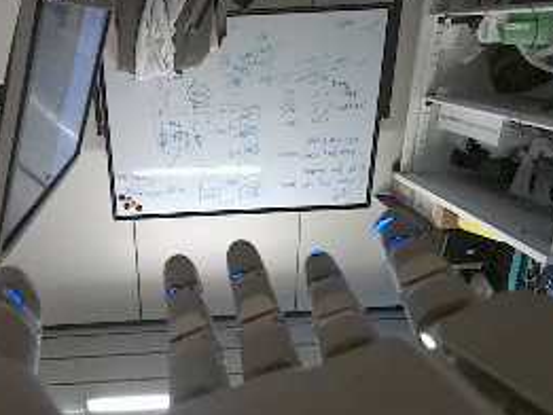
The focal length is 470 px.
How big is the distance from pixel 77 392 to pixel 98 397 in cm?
11.1

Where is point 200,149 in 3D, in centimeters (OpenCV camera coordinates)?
(-34.9, -23.3, 207.5)

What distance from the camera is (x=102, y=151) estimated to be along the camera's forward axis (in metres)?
2.249

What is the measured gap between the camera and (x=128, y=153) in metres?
2.008

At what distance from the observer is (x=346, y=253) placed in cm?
266.8

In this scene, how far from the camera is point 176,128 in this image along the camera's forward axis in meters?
2.022

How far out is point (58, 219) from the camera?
7.507 ft

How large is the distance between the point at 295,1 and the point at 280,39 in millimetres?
141

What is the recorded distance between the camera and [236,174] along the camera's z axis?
7.054ft

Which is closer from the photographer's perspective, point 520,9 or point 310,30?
point 520,9

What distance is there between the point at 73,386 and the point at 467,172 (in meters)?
2.005

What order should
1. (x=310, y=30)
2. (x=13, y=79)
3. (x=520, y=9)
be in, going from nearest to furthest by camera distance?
(x=13, y=79), (x=520, y=9), (x=310, y=30)

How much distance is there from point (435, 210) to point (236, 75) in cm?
101.2

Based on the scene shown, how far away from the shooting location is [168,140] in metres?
2.032

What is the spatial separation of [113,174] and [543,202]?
1652 millimetres

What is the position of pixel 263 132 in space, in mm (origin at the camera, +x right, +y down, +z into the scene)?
(-75, -294, 2110)

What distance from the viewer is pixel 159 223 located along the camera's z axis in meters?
2.398

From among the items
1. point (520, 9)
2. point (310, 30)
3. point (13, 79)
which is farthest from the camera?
point (310, 30)

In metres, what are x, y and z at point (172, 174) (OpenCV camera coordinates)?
(-0.478, -0.135, 2.086)

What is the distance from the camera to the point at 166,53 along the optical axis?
4.969 feet

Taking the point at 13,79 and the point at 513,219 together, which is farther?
the point at 513,219

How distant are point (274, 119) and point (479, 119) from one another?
78.0cm

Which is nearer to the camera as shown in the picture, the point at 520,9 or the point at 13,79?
the point at 13,79
